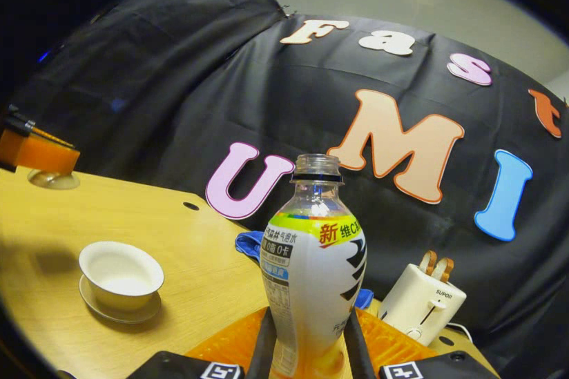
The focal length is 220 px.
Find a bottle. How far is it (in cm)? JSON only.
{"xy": [313, 248], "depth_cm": 9.0}
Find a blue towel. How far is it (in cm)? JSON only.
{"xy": [248, 239], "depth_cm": 48.8}
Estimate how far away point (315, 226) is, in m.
0.093
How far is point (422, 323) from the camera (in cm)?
29.3
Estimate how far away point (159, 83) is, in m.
0.609
